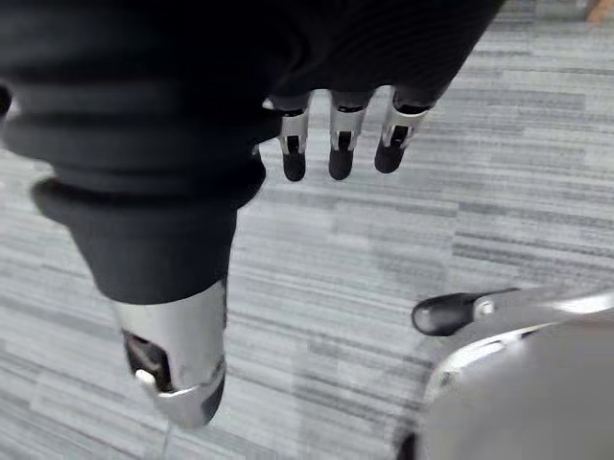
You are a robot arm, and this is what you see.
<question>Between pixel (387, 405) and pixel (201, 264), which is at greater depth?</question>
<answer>Pixel (387, 405).</answer>
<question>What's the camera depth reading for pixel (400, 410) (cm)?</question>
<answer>Roughly 50.3cm from the viewpoint.</answer>
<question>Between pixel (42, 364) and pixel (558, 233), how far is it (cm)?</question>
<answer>The distance is about 111.9cm.</answer>
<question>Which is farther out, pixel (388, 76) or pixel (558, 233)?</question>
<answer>Pixel (558, 233) is more distant.</answer>
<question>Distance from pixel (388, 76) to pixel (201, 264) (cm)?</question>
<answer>It's about 8.1cm.</answer>
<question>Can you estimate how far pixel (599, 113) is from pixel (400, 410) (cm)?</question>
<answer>Roughly 65.0cm in a straight line.</answer>
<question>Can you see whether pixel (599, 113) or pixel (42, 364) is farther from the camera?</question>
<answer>The farther one is pixel (42, 364).</answer>
